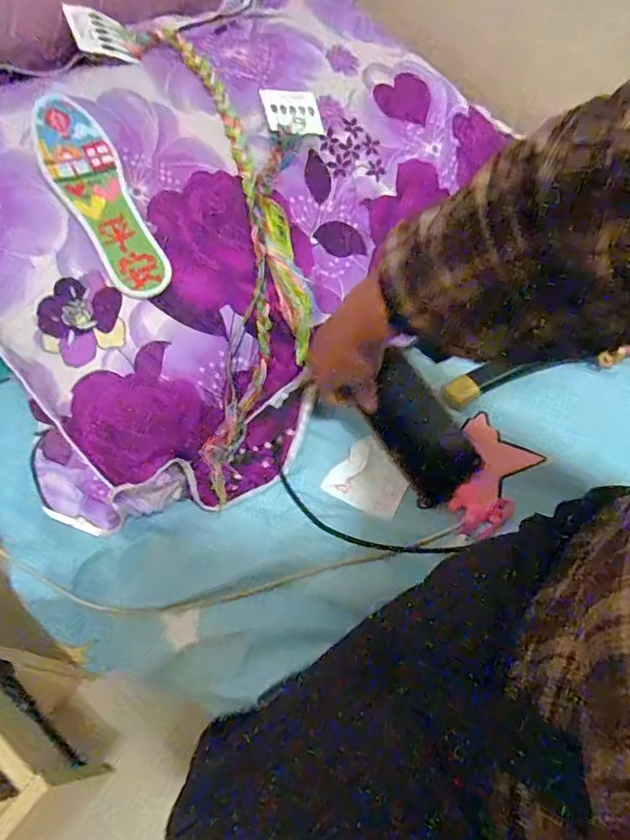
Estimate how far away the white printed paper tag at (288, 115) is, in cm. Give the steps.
Opposite edges: (259, 90), (324, 134)
Actual span ≈ 8.8 cm
Span in pixels = sqrt((324 - 259)^2 + (134 - 90)^2) = 78 px
Focal length ≈ 540 px
Distance = focal length * actual span / span in pixels = 540 * 8.8 / 78 = 60.9 cm
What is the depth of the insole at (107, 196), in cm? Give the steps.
Opposite edges: (42, 96), (156, 295)
Actual span ≈ 21.7 cm
Span in pixels = sqrt((156 - 42)^2 + (295 - 96)^2) = 229 px
Distance = focal length * actual span / span in pixels = 540 * 21.7 / 229 = 51.2 cm
